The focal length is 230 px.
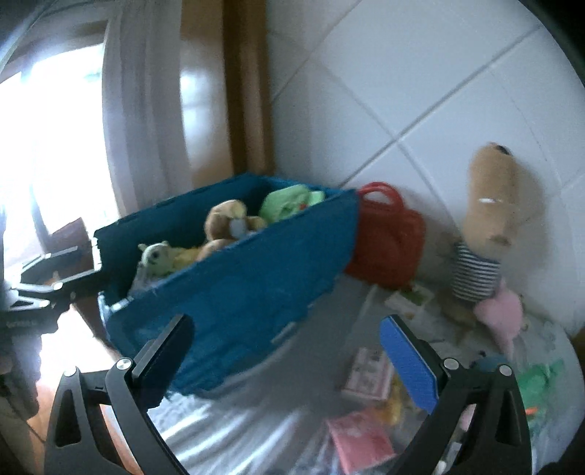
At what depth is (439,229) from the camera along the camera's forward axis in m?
0.576

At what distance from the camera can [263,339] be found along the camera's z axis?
396mm

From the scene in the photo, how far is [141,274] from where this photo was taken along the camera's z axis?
36.9 cm

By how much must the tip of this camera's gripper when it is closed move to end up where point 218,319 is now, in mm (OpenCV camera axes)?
(-99, 68, 167)

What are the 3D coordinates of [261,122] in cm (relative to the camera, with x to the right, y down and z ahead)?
(-8.8, -41.6, 67.5)

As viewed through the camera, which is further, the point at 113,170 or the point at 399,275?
the point at 113,170

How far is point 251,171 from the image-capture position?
78.7cm

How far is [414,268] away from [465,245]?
0.535 ft

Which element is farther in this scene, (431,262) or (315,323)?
(431,262)

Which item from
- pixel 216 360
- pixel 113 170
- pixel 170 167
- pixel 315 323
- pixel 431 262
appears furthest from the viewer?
pixel 170 167

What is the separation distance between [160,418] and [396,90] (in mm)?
1010

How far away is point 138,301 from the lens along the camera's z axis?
8.12 inches

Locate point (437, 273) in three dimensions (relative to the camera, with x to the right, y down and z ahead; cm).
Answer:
(50.2, 9.2, 62.8)

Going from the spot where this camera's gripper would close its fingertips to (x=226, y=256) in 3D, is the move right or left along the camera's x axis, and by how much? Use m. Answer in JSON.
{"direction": "left", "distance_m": 0.083}

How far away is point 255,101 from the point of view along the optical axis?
643 millimetres

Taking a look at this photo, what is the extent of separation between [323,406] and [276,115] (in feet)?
2.892

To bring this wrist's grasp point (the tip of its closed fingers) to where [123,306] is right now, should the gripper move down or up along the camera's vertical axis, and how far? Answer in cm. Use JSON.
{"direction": "down", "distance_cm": 3.1}

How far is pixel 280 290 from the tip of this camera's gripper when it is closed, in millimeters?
250

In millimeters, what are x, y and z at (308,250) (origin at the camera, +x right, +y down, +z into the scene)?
(36, 9, 399)

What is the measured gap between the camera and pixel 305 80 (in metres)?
0.602

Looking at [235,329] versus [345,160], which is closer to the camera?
[235,329]

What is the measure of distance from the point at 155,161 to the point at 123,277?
3.450 ft

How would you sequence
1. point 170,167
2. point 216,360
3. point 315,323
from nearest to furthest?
point 216,360, point 315,323, point 170,167

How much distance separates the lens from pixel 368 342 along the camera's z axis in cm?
47.3

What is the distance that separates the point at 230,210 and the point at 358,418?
424mm

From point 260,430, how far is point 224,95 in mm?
936

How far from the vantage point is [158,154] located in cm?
120.8
